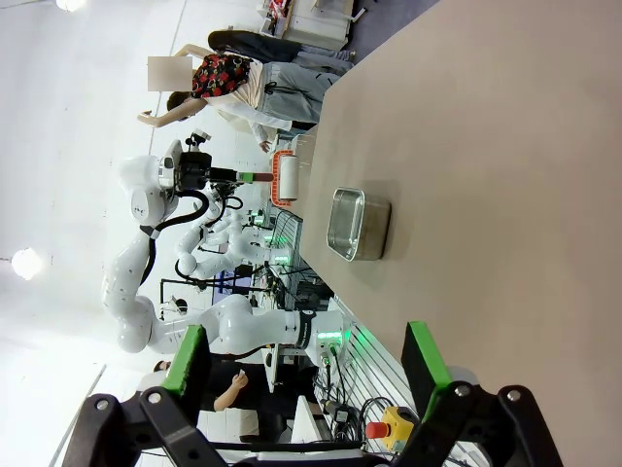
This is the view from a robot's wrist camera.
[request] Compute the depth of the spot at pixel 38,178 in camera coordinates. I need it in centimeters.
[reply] 372.7
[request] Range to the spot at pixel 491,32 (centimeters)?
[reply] 35.8
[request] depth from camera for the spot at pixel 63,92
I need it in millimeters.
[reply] 3614
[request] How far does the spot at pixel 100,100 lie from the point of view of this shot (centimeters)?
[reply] 379.2
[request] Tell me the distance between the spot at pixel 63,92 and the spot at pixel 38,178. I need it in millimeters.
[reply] 1207
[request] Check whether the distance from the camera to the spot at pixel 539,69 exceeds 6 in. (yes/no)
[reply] yes
